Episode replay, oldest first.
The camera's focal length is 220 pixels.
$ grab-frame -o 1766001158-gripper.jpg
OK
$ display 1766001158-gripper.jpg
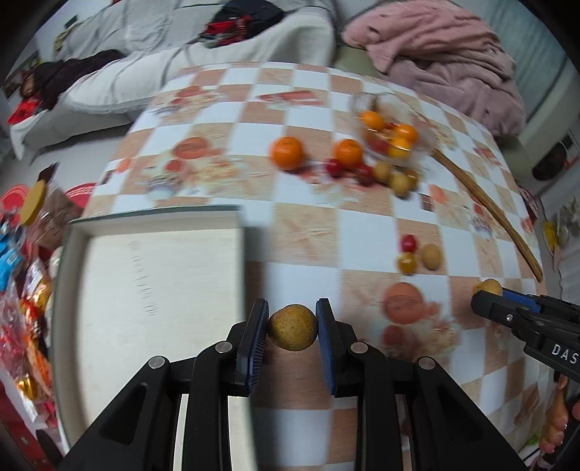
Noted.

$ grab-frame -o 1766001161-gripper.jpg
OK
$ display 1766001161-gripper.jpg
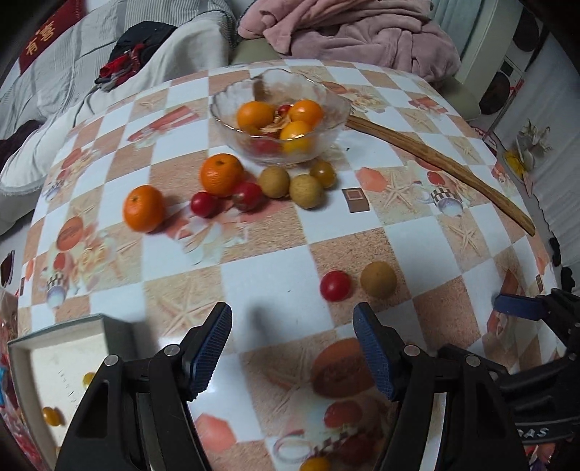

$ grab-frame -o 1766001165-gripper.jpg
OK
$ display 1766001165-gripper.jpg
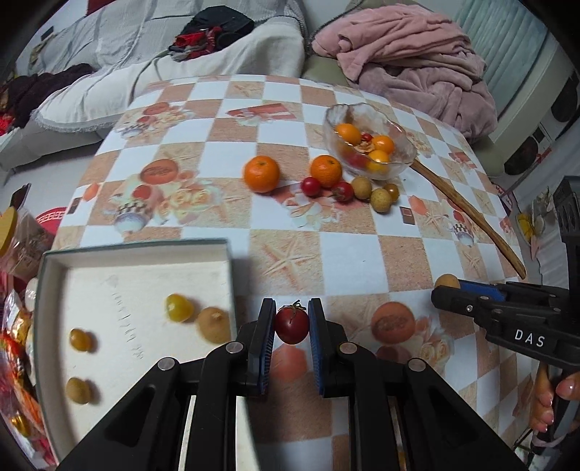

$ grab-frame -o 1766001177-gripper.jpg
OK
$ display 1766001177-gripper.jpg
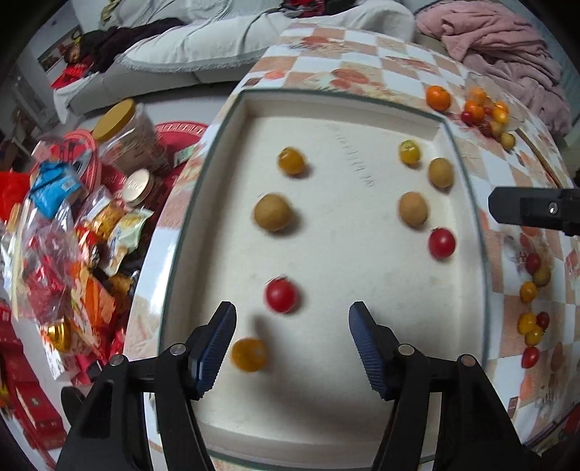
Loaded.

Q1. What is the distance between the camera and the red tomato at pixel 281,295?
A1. Somewhere near 12.6 centimetres.

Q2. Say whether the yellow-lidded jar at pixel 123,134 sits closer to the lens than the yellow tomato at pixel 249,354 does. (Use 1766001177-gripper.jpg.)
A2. nope

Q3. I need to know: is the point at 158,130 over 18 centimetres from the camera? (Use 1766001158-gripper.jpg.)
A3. yep

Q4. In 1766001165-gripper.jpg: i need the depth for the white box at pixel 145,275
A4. Approximately 16.5 centimetres.

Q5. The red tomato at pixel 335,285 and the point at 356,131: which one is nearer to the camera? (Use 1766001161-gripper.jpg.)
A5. Closer: the red tomato at pixel 335,285

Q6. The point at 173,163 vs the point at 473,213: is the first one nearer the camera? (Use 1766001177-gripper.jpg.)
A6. nope

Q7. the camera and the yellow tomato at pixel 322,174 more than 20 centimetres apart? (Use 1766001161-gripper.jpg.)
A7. nope

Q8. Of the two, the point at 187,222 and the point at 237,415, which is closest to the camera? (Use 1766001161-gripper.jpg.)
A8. The point at 237,415 is nearer.

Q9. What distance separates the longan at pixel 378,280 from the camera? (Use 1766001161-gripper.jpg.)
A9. Depth: 13.7 centimetres.

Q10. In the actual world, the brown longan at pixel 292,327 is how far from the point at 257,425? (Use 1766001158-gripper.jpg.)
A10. Estimated: 11.9 centimetres.

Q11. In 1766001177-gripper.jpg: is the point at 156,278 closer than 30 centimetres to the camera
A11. yep

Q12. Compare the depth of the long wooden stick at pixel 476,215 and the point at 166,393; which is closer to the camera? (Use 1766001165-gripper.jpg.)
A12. The point at 166,393, by the look of it.

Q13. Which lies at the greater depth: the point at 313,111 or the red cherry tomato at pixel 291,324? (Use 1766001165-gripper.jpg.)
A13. Looks like the point at 313,111.

